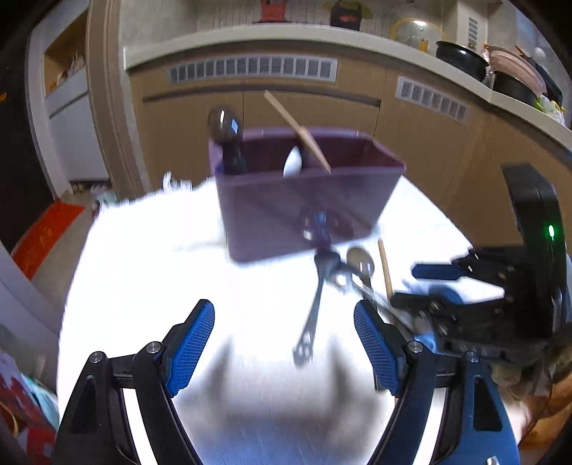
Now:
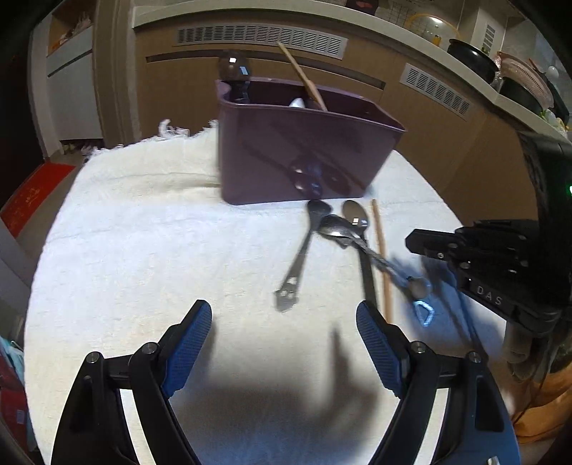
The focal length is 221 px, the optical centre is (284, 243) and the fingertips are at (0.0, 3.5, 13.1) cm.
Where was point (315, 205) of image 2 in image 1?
[322, 258]
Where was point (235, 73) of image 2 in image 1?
[227, 132]
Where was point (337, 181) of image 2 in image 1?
[343, 227]
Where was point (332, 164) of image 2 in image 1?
[337, 208]
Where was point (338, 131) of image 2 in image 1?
[339, 182]
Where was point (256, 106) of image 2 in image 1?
[250, 180]
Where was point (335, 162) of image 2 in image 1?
[341, 206]
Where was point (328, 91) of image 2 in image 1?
[323, 136]
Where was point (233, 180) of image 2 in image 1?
[238, 243]
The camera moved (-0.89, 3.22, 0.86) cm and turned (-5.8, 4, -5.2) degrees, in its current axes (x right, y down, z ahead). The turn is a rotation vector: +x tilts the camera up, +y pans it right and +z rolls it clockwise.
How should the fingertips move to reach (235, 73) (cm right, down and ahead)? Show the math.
Match in image 1: (227, 132)
Lens distortion: too large to triangulate
Estimated depth ≈ 17.0 cm
Right of the camera ≈ -4.9 cm
Down from the camera ≈ -17.2 cm
Offset = (right, down, depth) − fingertips = (-4.9, -17.2, 17.0) − (0.0, 3.5, 13.1) = (-4.9, -20.7, 3.9) cm
Between the fingers? no
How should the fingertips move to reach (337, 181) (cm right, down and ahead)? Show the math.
Match in image 1: (343, 227)
Lens distortion: too large to triangulate
Estimated depth ≈ 23.3 cm
Right of the camera ≈ 5.9 cm
Down from the camera ≈ -6.8 cm
Offset = (right, down, depth) − fingertips = (5.9, -6.8, 23.3) − (0.0, 3.5, 13.1) = (5.9, -10.3, 10.2) cm
Between the fingers? no
